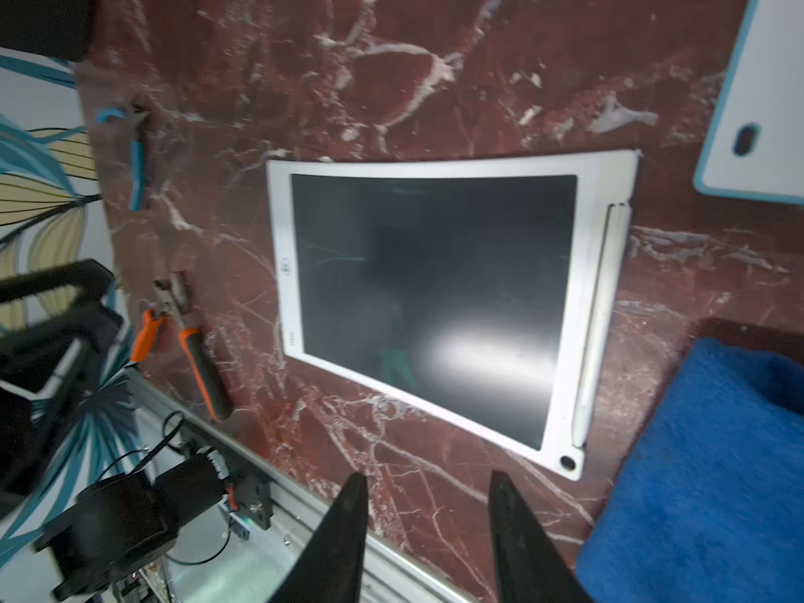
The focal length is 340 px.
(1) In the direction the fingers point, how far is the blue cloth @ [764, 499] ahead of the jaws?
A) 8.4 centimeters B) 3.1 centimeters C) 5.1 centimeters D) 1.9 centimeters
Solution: D
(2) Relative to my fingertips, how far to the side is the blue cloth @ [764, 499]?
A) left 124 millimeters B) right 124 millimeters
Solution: B
